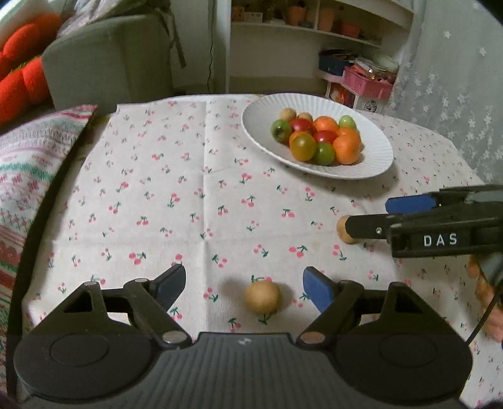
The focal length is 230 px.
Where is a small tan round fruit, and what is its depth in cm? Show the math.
Position in the image: (262, 297)
Edges: (245, 297), (280, 297)
Apparent size = 280 - 245 = 35 px
Real size ≈ 2.6 cm
Distance from the camera = focal length · real size / apparent size = 230 · 2.6 / 35 = 17.1 cm
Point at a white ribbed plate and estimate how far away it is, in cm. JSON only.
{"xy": [371, 154], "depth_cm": 27.4}
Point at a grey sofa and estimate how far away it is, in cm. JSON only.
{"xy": [109, 59], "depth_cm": 30.0}
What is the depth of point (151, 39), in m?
0.454
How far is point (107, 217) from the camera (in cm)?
22.7
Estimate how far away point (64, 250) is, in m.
0.196
